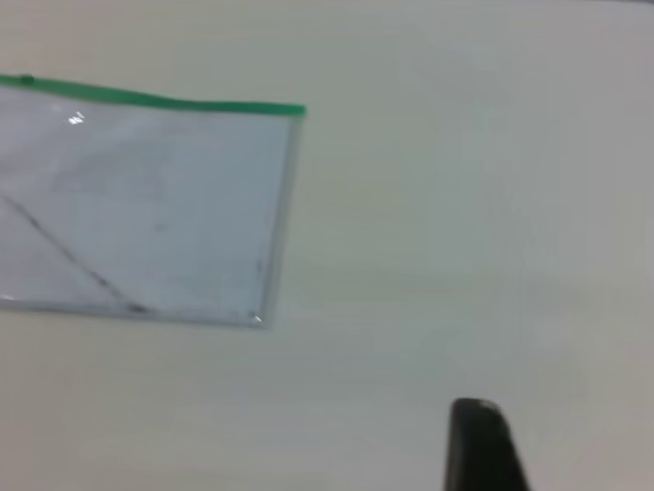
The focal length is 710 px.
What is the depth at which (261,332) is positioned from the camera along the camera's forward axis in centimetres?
53.5

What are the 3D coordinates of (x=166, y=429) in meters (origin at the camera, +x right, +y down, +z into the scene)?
(-0.112, 0.128, 0.493)

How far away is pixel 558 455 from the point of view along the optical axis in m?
0.481

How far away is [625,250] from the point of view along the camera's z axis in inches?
22.64

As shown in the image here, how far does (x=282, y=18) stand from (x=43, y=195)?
30.6 centimetres

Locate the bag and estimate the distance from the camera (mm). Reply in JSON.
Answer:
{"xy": [126, 202], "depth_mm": 605}

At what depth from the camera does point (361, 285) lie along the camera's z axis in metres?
0.558

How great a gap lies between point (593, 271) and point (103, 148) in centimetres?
43.2

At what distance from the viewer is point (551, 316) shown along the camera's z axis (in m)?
0.540

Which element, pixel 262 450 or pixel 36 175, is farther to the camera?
pixel 36 175

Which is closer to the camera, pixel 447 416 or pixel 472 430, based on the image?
pixel 472 430

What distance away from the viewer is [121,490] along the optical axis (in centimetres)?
47.0

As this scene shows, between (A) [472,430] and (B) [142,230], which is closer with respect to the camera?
(A) [472,430]

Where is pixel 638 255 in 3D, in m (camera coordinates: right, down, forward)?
(0.247, 0.008, 0.571)

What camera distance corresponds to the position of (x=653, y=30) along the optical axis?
725mm

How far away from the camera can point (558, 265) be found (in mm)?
567

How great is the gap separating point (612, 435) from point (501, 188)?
222 mm

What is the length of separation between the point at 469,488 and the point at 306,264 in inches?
18.74
